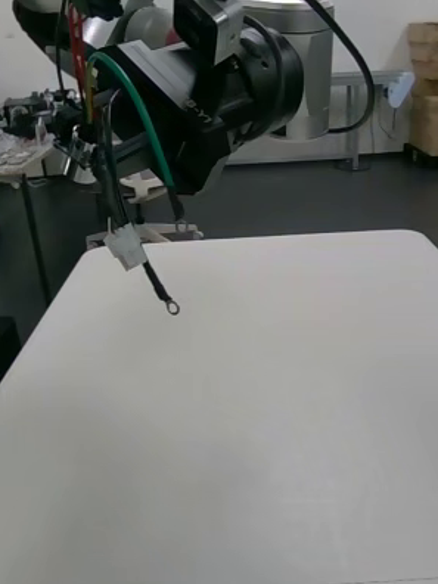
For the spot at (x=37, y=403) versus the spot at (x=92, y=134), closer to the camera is the spot at (x=92, y=134).
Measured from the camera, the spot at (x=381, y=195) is 14 ft away.
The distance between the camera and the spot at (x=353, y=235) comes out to 4 ft.
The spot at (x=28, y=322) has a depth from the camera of 8 ft.
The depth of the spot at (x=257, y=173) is 18 ft.
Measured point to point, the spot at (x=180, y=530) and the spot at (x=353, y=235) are 3 ft apart.
